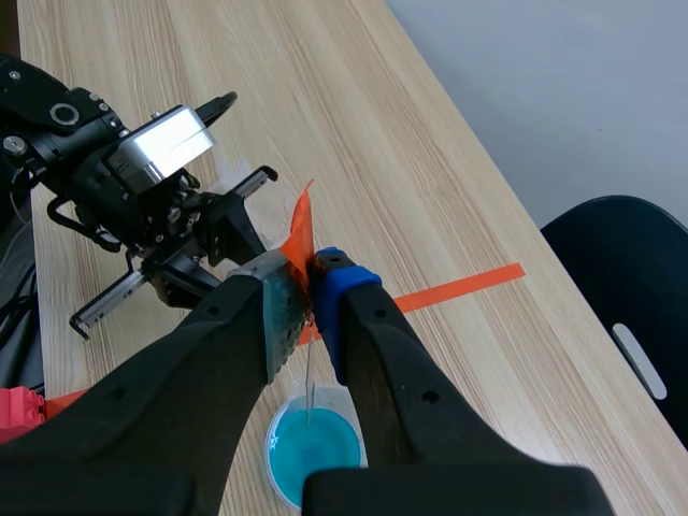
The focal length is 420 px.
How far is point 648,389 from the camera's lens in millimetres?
559

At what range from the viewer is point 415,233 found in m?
0.542

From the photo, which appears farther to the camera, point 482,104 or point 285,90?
point 482,104

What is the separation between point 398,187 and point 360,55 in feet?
0.914

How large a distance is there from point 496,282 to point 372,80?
0.379 metres

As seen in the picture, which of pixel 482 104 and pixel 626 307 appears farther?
pixel 482 104

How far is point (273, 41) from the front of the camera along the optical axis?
677mm

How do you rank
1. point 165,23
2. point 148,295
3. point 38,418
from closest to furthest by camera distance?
1. point 38,418
2. point 148,295
3. point 165,23

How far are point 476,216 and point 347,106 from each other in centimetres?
25.3

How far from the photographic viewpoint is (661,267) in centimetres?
53.6

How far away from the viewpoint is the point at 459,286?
51.6 cm

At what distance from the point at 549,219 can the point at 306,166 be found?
890mm

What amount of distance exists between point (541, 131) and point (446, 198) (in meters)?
0.552

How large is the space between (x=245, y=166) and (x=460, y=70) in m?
0.610

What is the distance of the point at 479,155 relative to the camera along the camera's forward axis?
63.9 centimetres

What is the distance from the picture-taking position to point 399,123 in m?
0.639

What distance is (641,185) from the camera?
1.015m

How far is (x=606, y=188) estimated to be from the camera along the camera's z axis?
1.054 meters

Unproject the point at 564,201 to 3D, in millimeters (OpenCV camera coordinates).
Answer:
(577, -146, 1128)

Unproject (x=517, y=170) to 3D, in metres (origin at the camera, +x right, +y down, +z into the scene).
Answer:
(0.434, -0.222, 1.091)

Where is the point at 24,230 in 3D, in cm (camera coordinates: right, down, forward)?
(-91.2, -7.0, 115.9)

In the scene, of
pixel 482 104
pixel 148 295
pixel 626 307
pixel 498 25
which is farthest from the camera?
pixel 482 104

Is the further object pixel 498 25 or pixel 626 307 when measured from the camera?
pixel 498 25
